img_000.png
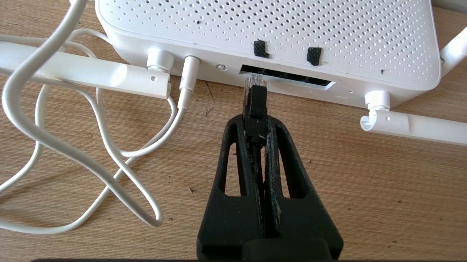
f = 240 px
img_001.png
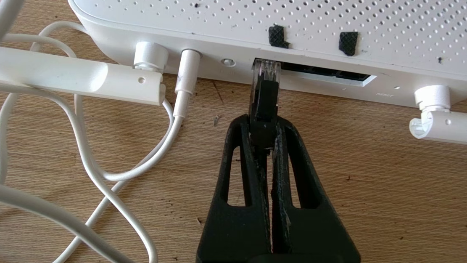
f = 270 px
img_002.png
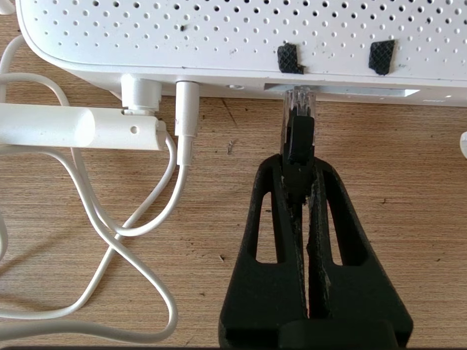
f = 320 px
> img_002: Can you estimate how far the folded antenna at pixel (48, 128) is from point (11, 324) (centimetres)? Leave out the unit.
9.8
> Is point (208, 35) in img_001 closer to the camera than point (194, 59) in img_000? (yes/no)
Yes.
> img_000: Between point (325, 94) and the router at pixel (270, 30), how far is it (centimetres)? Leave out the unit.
5.7
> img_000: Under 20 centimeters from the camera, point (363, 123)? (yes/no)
Yes.
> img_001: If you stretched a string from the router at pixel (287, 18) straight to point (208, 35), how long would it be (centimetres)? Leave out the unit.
3.4
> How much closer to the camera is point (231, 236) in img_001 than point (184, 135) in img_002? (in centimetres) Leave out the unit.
4.7
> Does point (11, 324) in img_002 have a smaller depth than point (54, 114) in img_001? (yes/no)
No.
